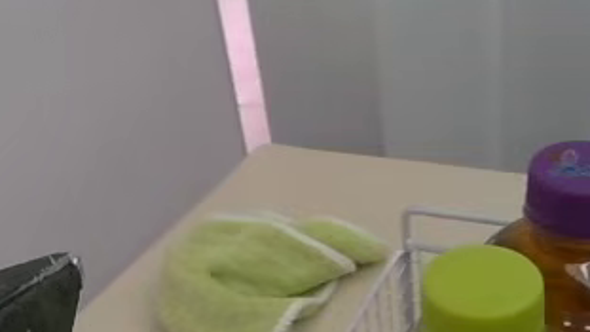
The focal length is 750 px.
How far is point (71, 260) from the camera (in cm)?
9.9
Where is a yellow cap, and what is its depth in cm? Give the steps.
Location: (484, 293)
Edge pixels: (422, 307), (543, 307)
Size in pixels = 543 - 422 = 121 px
Real size ≈ 2.8 cm
Distance = focal length · real size / size in pixels = 750 · 2.8 / 121 = 17.4 cm
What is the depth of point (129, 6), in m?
0.823
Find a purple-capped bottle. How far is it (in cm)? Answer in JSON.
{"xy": [581, 183], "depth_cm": 21.0}
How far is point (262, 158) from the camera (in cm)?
90.2
